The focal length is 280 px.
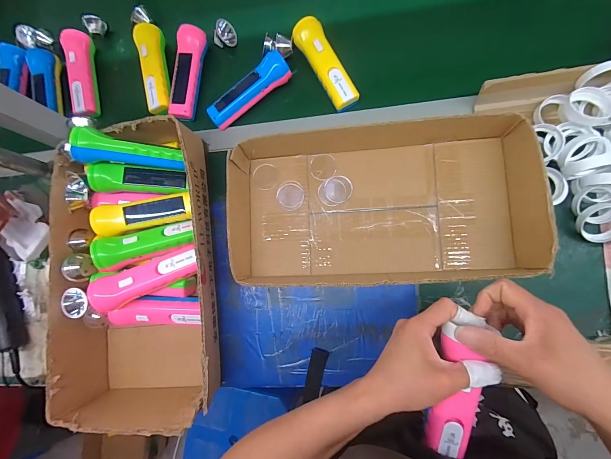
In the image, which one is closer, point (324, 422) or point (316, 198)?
point (324, 422)

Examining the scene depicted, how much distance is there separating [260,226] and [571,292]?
0.470 m

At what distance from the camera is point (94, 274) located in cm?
43.8

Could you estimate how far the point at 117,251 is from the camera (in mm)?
406

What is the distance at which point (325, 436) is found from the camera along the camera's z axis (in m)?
0.290

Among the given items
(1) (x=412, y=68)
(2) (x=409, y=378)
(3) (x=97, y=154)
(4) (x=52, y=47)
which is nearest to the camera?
(2) (x=409, y=378)

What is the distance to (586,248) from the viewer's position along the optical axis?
0.399 metres

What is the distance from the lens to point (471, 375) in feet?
0.871

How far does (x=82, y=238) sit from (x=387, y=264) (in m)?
0.497

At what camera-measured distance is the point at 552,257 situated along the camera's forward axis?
13.33 inches

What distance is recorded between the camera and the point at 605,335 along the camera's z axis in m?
0.384

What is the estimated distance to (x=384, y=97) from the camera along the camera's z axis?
0.962m

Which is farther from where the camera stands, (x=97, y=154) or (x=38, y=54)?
(x=38, y=54)

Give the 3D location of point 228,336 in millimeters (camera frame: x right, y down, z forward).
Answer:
(-128, 177, 464)

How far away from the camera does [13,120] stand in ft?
1.280

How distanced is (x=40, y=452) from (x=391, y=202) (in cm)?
182.9

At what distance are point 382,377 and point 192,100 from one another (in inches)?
20.42

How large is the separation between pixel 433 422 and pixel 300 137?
16.01 inches

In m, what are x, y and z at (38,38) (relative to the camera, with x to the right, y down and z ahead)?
(-0.538, -0.384, 0.565)

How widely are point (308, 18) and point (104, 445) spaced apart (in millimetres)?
1505

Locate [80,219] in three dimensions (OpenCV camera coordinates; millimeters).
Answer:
(-370, -17, 461)

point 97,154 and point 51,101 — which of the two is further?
point 51,101

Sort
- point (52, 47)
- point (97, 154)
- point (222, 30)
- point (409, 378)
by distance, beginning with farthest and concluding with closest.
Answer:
1. point (52, 47)
2. point (222, 30)
3. point (97, 154)
4. point (409, 378)
